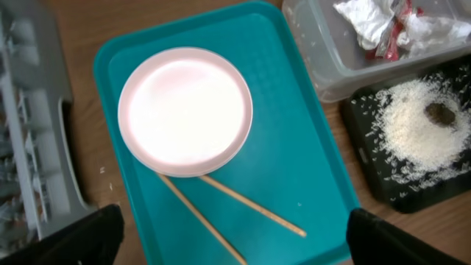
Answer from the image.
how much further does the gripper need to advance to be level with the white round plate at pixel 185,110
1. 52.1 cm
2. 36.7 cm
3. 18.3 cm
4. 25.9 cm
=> 4
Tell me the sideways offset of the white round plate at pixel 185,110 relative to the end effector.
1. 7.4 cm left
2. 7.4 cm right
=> 1
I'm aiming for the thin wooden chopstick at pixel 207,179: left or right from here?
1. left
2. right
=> 1
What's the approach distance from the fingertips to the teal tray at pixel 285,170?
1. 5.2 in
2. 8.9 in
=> 2
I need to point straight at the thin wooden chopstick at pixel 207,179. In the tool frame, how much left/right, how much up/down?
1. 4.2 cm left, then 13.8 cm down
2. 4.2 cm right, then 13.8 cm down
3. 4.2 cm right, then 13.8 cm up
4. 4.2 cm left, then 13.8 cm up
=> 1
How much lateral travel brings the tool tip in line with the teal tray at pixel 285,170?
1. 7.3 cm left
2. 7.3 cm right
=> 2
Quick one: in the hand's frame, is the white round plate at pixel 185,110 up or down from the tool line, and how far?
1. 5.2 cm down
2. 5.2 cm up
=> 1
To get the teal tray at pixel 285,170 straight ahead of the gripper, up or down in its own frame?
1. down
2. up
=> 1
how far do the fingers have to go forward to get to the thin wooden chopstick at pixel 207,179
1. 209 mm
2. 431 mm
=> 1
